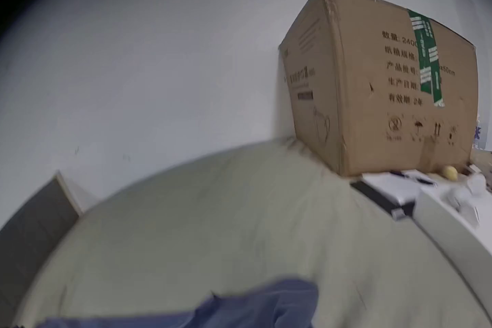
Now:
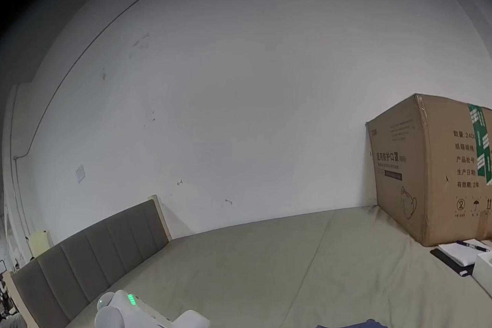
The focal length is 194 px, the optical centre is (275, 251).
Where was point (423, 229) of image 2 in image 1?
[340, 156]
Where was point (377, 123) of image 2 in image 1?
[288, 41]
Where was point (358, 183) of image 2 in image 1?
[271, 114]
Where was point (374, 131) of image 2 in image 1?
[286, 52]
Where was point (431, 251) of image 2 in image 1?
[352, 184]
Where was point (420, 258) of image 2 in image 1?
[331, 195]
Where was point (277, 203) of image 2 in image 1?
[177, 148]
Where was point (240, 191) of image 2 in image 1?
[136, 143]
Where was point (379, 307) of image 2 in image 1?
[246, 275]
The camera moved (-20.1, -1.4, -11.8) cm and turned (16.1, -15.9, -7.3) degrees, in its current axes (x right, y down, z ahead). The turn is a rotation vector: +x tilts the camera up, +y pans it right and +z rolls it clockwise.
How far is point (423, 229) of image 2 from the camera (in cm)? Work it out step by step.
Match in image 1: (340, 156)
Lens distortion: too large to triangulate
Estimated depth ≈ 52.9 cm
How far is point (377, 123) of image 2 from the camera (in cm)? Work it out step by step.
Match in image 1: (288, 41)
Lens distortion: too large to triangulate
Estimated depth ≈ 72.7 cm
